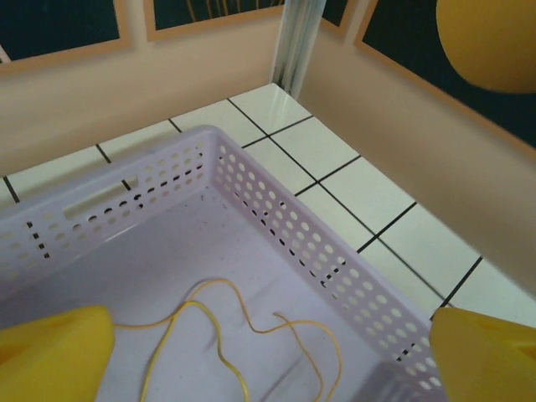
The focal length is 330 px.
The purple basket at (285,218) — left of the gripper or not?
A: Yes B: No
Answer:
B
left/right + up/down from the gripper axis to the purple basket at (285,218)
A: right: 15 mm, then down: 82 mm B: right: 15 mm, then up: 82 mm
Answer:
A
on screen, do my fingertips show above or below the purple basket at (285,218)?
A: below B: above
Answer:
A
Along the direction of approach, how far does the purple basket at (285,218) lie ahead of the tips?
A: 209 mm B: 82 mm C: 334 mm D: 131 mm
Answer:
A
